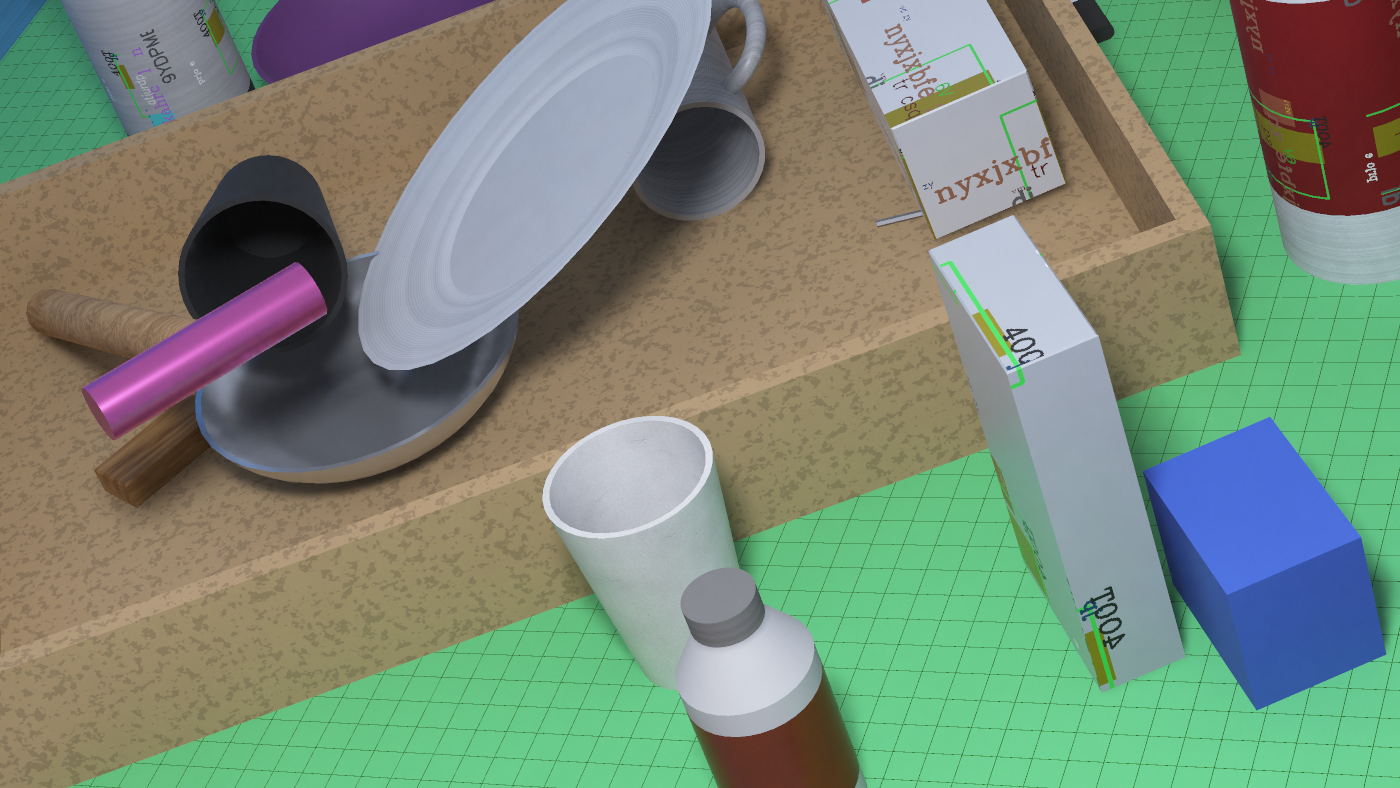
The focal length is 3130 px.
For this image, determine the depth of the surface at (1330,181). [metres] 1.38 m
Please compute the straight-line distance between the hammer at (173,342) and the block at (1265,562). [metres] 0.48 m
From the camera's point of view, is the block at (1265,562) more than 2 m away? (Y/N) N
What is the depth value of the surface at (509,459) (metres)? 1.49 m
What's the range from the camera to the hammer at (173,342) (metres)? 1.37 m
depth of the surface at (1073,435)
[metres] 1.19 m
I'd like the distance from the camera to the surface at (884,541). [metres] 1.37 m
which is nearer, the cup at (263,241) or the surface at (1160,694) the surface at (1160,694)
